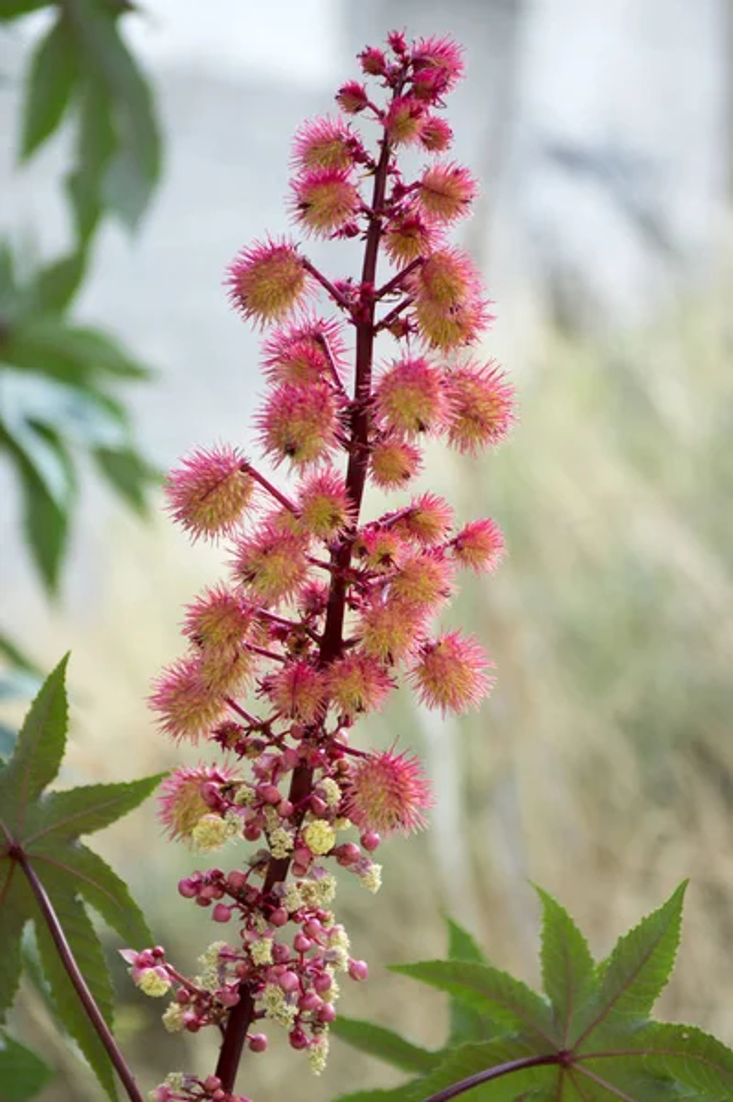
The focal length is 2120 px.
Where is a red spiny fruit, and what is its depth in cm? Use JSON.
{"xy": [210, 491], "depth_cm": 53.1}
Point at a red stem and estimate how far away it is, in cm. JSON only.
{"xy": [340, 572], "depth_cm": 53.1}
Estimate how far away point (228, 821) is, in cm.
52.9
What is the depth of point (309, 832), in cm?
52.4
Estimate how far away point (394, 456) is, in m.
0.525
